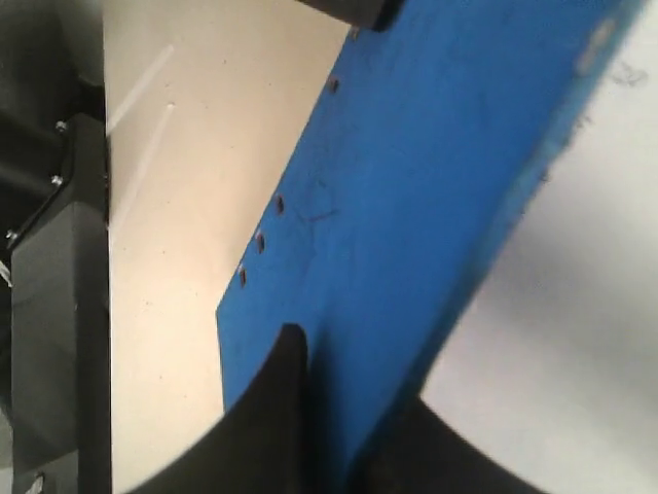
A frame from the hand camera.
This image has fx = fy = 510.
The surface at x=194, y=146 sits 32 centimetres from the camera.
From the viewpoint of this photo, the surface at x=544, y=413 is 15 centimetres away.
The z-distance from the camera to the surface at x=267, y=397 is 8 centimetres.
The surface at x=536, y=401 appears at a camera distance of 15 centimetres.
